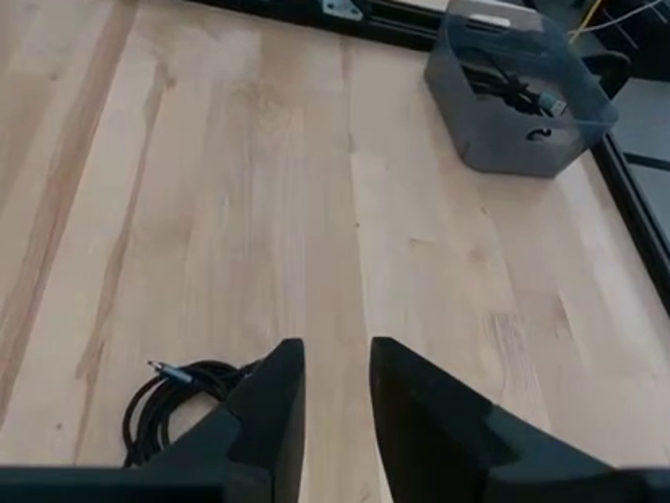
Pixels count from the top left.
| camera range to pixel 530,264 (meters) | 0.495 |
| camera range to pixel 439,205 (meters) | 0.506 |
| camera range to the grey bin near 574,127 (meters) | 0.522 |
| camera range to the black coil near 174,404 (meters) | 0.312 |
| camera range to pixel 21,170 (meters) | 0.389 |
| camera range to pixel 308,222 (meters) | 0.444 |
